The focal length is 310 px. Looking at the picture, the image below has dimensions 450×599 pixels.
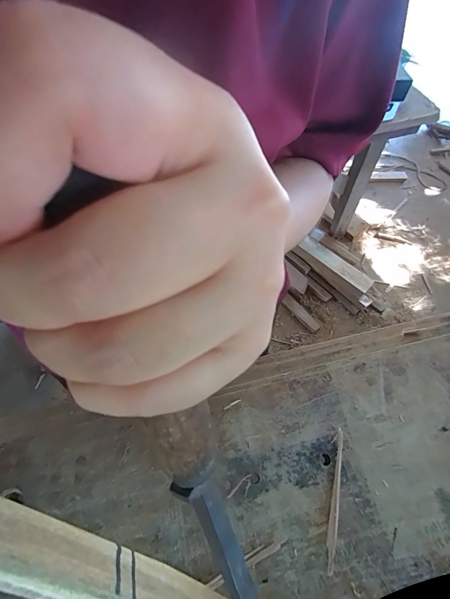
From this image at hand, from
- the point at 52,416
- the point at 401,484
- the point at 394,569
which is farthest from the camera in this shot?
the point at 52,416

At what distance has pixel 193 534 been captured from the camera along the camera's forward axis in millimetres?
285

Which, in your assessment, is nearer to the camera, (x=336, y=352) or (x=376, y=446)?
(x=376, y=446)

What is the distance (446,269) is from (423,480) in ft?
4.600

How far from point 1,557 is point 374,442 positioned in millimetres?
314

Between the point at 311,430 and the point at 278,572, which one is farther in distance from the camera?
the point at 311,430

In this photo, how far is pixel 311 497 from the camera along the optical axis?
0.297 meters

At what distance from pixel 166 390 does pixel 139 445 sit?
0.290 metres

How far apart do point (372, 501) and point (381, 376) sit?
12.3 centimetres

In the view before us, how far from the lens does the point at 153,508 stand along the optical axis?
294 millimetres

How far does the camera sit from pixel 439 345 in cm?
36.8

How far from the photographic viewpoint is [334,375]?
354 mm

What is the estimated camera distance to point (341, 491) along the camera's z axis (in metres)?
0.297

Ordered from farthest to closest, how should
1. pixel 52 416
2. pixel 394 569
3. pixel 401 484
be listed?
pixel 52 416
pixel 401 484
pixel 394 569

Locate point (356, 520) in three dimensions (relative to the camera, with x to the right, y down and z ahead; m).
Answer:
(0.120, 0.203, 0.286)

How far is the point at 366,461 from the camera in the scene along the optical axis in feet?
1.014

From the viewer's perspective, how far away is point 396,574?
0.265 metres

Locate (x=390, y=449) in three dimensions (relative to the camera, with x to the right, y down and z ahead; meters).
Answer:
(0.167, 0.152, 0.314)

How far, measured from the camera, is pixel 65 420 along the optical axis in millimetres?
359

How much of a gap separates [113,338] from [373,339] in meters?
0.388

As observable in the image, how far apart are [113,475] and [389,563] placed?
0.262 m

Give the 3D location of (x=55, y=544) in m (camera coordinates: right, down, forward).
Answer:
(-0.079, 0.114, 0.144)

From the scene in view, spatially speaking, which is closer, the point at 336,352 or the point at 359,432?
the point at 359,432
